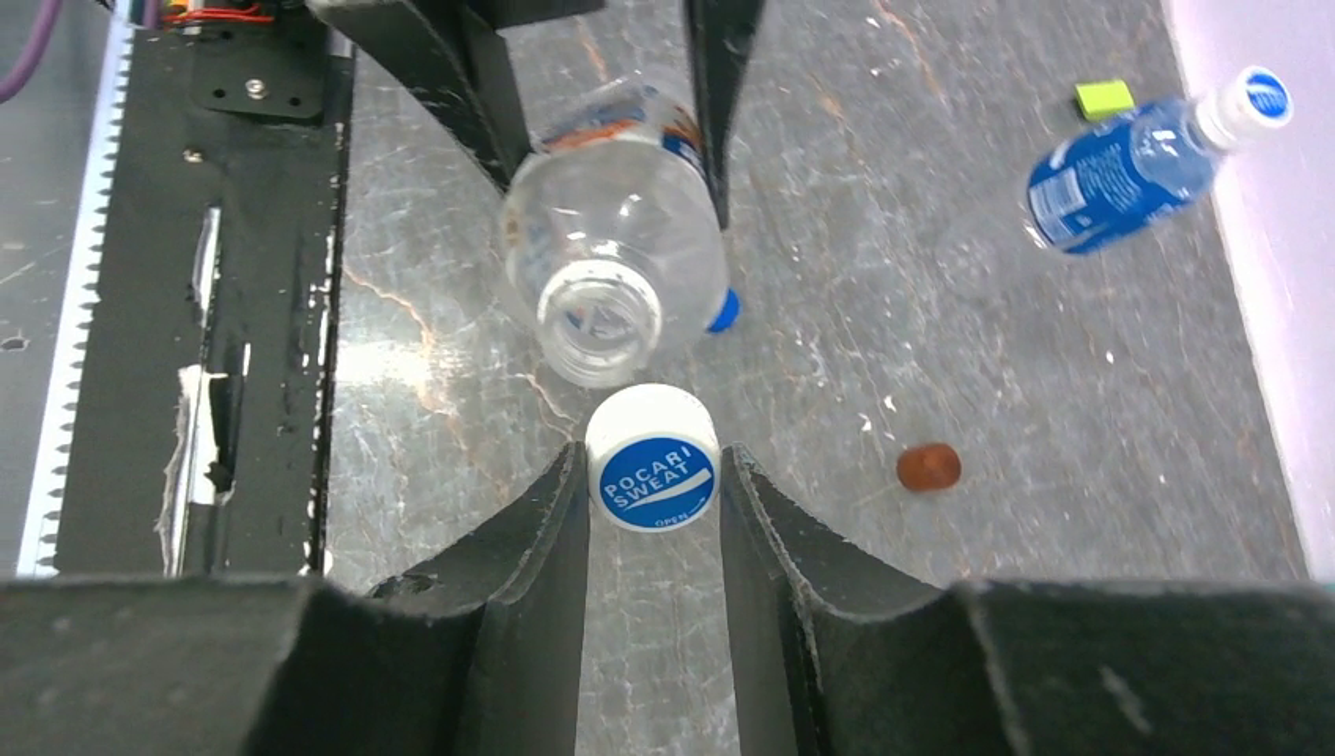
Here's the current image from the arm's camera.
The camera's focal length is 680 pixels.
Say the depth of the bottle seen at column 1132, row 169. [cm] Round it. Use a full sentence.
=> The distance between the lens and the bottle seen at column 1132, row 169 is 35 centimeters.
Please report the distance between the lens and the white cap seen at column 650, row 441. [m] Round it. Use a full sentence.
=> The z-distance from the camera to the white cap seen at column 650, row 441 is 0.14 meters.
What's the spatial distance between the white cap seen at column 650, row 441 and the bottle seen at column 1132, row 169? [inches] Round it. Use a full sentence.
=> The estimated distance from the bottle seen at column 1132, row 169 to the white cap seen at column 650, row 441 is 14 inches.
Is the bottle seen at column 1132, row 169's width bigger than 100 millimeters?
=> No.
